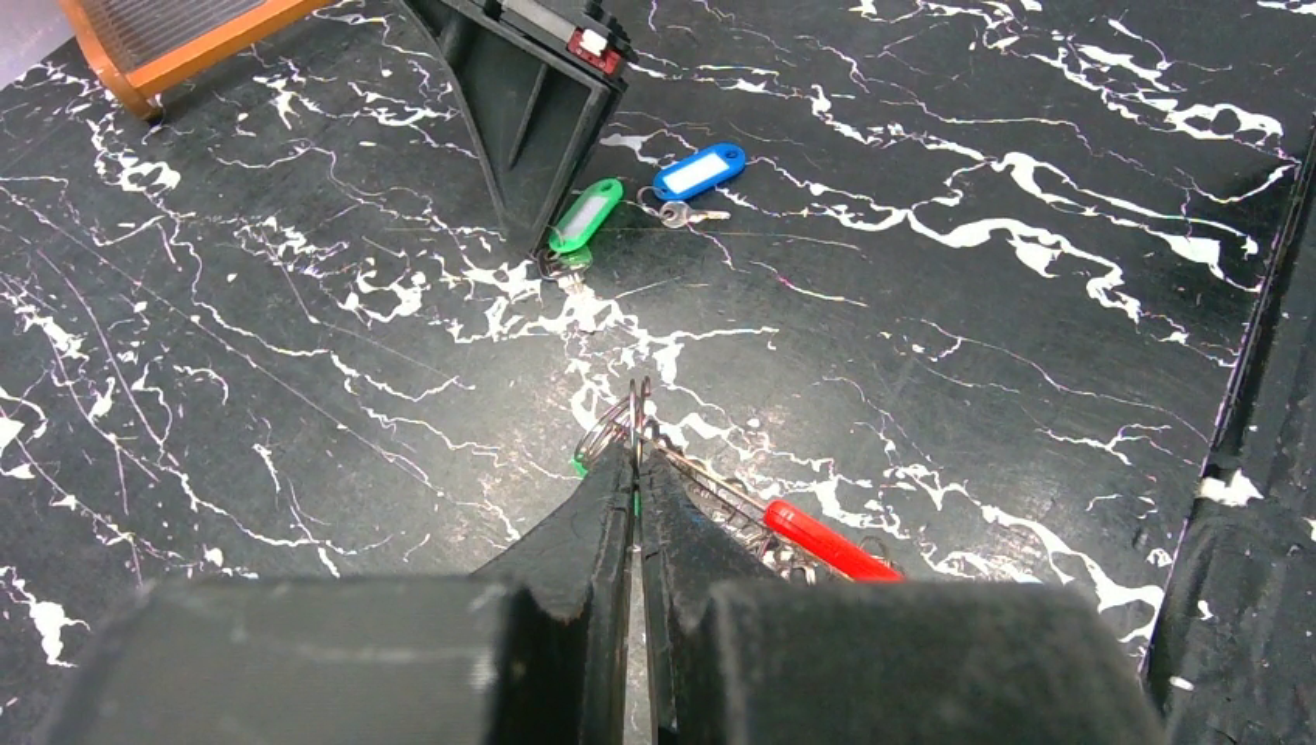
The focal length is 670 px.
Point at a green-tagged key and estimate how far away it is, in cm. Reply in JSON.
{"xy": [587, 213], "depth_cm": 31.5}
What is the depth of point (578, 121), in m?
0.266
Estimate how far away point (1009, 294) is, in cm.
27.4
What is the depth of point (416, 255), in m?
0.328
